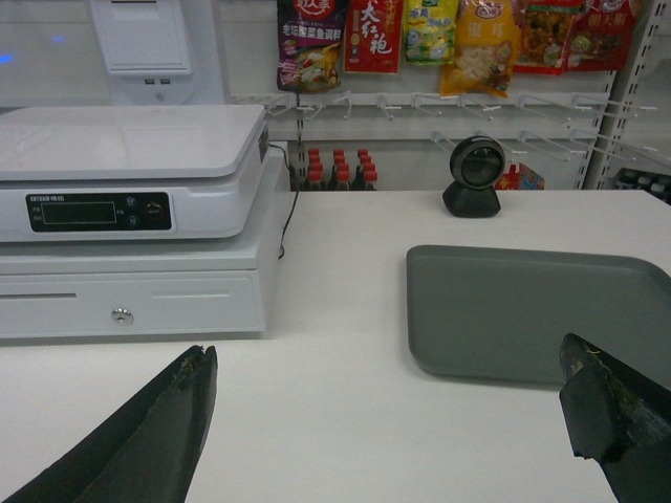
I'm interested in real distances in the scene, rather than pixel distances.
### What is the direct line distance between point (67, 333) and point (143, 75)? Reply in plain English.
Measured point to point, point (67, 333) and point (143, 75) are 40.5 cm apart.

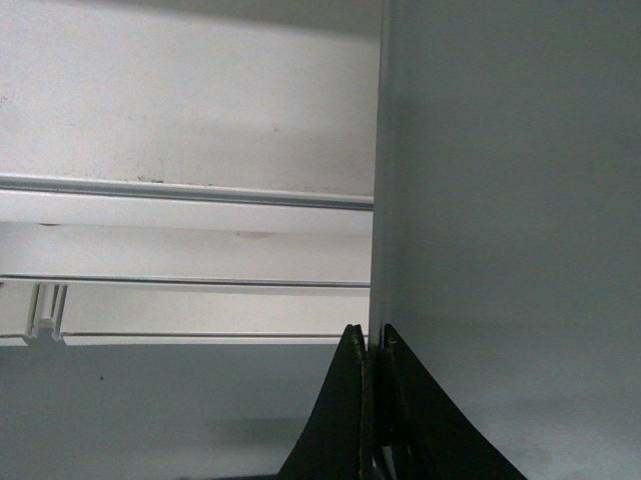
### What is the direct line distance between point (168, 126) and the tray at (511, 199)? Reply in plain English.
Measured point to point, point (168, 126) and the tray at (511, 199) are 22.6 cm apart.

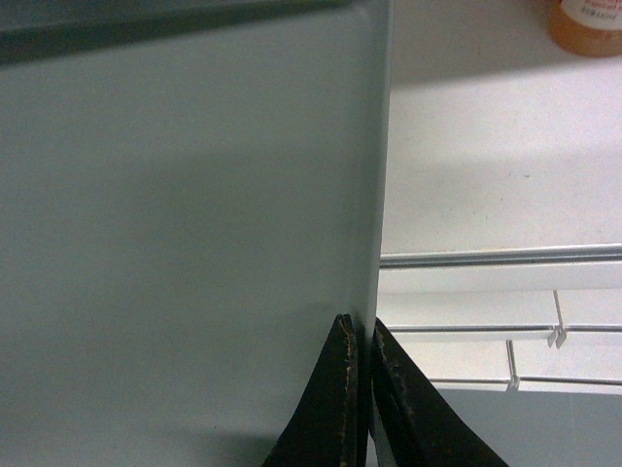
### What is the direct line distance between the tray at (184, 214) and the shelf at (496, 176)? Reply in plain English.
Measured point to point, the tray at (184, 214) and the shelf at (496, 176) are 20.4 cm apart.

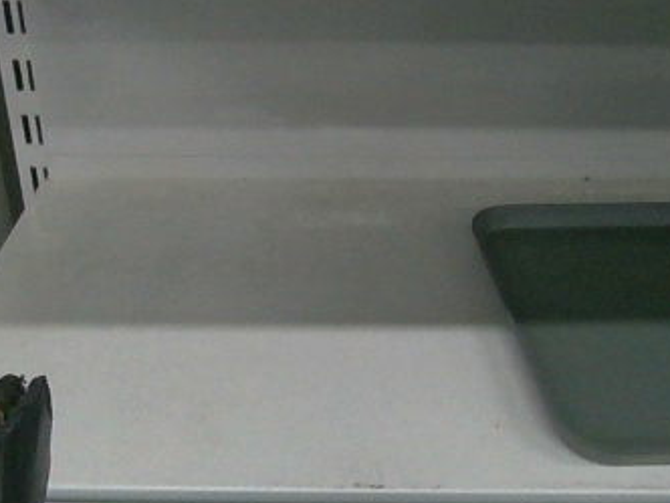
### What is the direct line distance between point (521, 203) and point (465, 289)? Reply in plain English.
Measured point to point, point (521, 203) and point (465, 289) are 15.0 cm apart.

